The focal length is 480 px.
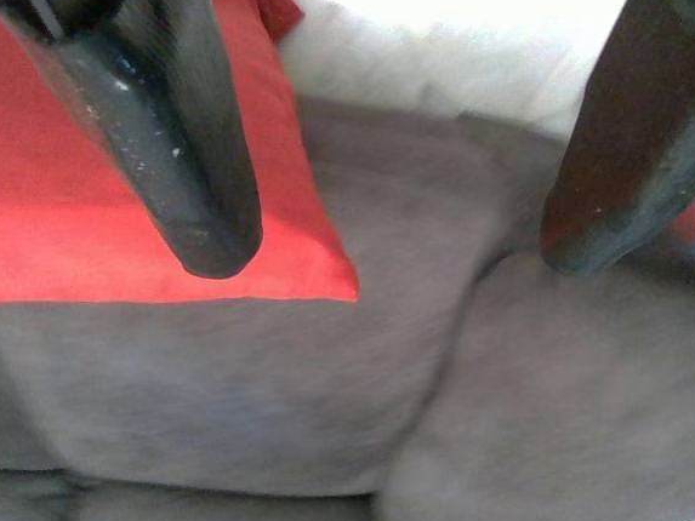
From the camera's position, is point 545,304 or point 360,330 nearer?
point 545,304

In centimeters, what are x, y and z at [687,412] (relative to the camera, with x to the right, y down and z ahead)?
(26.9, 12.1, 36.6)

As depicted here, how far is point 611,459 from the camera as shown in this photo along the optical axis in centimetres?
41.0

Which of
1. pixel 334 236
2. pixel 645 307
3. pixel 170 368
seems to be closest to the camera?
pixel 334 236

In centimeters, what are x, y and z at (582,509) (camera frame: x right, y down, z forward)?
(23.9, 25.4, 47.3)

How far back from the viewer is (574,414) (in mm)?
395

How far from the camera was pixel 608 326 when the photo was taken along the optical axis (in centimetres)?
36.1

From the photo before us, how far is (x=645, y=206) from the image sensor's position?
0.229ft

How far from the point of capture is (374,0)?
2.259 feet

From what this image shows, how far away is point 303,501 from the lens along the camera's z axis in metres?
0.797

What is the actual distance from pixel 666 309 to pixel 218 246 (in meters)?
0.393

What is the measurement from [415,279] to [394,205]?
0.074 m

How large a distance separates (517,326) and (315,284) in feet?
0.653

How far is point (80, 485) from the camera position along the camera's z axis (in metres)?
0.844

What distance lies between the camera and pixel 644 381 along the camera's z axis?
0.360 m

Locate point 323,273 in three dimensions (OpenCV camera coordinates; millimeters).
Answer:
(-14, 7, 278)

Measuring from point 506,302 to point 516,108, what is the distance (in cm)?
51.7

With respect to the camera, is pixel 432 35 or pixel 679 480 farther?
pixel 432 35

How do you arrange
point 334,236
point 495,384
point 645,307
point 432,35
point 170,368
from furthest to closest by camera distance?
point 432,35 → point 170,368 → point 495,384 → point 645,307 → point 334,236

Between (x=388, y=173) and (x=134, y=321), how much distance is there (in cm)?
28.8

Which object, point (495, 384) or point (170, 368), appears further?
point (170, 368)

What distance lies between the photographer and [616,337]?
0.360 metres

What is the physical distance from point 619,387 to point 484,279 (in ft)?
0.446
